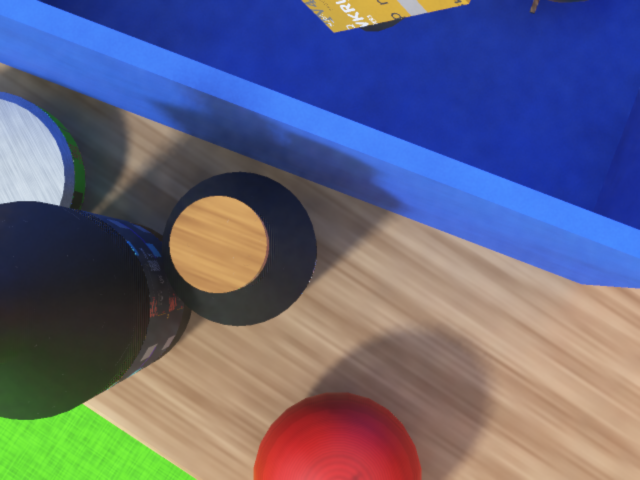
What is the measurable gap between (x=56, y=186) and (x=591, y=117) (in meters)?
0.267

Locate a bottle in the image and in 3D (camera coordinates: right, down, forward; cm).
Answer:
[239, 249], at (-2.5, 0.3, 36.1)

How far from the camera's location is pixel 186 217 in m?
0.361

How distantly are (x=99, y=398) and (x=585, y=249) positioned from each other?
0.283 m

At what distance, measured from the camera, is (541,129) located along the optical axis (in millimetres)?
590

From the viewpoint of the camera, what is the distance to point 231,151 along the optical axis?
1.945 ft

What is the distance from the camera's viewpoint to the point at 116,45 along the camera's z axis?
0.373 metres

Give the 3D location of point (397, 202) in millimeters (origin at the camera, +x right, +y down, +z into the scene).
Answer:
(34, -17, 518)

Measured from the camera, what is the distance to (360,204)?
59.2 centimetres

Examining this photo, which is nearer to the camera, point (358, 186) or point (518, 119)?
point (358, 186)

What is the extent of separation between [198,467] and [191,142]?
164mm

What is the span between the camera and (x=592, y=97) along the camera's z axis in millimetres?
590

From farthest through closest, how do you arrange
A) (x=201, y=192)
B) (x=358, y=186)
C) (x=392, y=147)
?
(x=358, y=186), (x=201, y=192), (x=392, y=147)

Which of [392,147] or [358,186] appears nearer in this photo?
[392,147]

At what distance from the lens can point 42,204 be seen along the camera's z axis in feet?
1.325

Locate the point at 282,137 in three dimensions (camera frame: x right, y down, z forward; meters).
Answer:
(-0.014, -0.037, 0.423)

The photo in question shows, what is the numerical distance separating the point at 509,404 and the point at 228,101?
0.281 m

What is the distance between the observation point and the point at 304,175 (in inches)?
22.47
